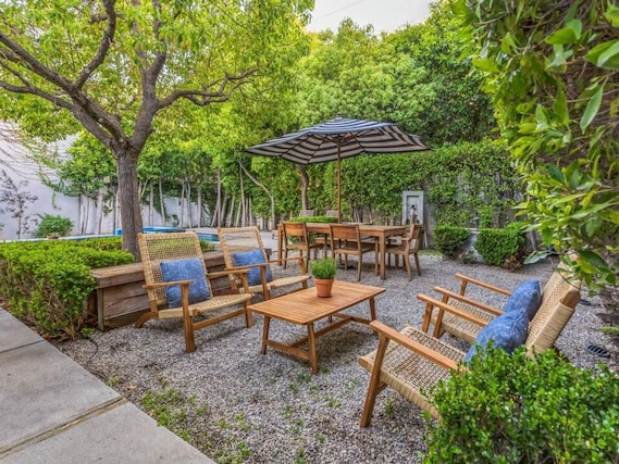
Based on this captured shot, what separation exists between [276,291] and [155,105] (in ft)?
9.69

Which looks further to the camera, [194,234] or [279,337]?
[194,234]

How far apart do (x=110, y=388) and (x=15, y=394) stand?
55cm

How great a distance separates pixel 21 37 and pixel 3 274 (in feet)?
8.67

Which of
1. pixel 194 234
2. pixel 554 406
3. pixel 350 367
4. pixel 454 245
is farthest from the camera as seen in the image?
pixel 454 245

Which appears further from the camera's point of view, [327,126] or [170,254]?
[327,126]

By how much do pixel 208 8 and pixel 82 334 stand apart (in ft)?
12.8

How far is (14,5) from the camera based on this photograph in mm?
3074

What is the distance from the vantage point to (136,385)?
7.34 ft

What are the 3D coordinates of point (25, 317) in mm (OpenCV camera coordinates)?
(-2894, 878, 3450)

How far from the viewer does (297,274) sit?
214 inches

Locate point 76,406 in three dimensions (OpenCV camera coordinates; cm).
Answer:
(-137, 103, 198)

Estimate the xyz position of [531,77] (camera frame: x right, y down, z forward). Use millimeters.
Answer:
(633, -441, 899)

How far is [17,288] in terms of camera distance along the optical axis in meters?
3.41

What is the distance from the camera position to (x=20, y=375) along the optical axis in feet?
7.74

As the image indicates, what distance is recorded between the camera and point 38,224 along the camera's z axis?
10242 mm

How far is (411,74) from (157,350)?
894 centimetres

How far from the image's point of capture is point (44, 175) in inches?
398

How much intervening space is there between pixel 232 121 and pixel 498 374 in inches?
242

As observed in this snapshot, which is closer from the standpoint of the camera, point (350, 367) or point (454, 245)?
point (350, 367)

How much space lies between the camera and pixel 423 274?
524 cm

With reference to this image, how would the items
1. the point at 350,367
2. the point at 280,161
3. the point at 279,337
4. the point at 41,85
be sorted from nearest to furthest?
the point at 350,367
the point at 279,337
the point at 41,85
the point at 280,161

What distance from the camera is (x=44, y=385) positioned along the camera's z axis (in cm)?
223
